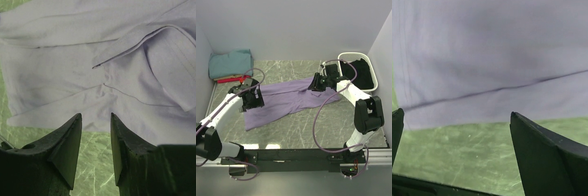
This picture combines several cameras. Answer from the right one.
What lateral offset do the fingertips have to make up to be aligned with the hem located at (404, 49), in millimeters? left: 66 millimeters
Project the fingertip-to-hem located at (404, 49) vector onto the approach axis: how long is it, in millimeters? 97 millimeters
